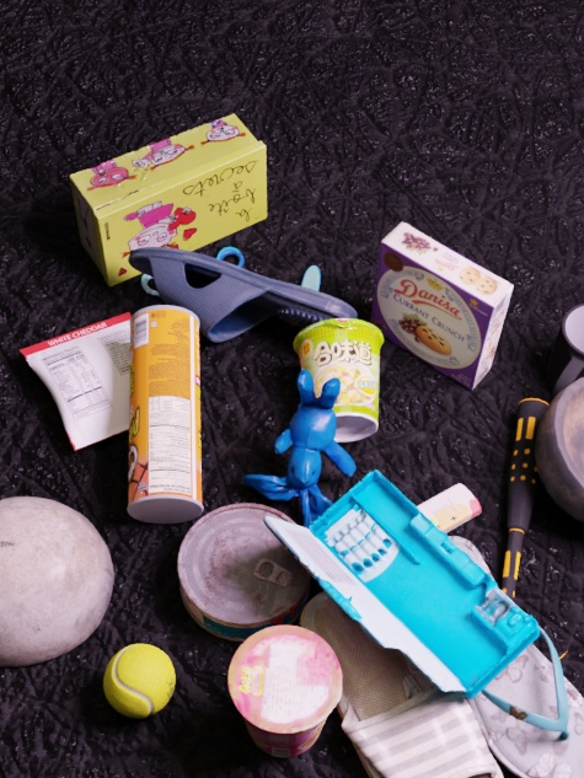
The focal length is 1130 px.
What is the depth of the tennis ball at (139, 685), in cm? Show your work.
Edge pixels: (139, 642), (139, 719)
Physical size parallel to the image plane ≈ 7.0 cm
Size in the image = 719 - 642 = 77 px
Depth = focal length × physical size / size in the image = 1130 × 7.0 / 77 = 102.7 cm
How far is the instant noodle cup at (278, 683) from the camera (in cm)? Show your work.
Edge pixels: (284, 624), (284, 758)
Physical size parallel to the image plane ≈ 11.9 cm
Size in the image = 758 - 624 = 134 px
Depth = focal length × physical size / size in the image = 1130 × 11.9 / 134 = 100.4 cm
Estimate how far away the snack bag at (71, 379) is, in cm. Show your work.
Edge pixels: (20, 353), (130, 314)
Physical size parallel to the image plane ≈ 12.6 cm
Size in the image = √((130 - 20)² + (353 - 314)²) = 117 px
Depth = focal length × physical size / size in the image = 1130 × 12.6 / 117 = 121.7 cm
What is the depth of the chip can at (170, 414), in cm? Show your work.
Edge pixels: (166, 304), (165, 523)
Physical size parallel to the image plane ≈ 22.6 cm
Size in the image = √((166 - 165)² + (523 - 304)²) = 219 px
Depth = focal length × physical size / size in the image = 1130 × 22.6 / 219 = 116.6 cm
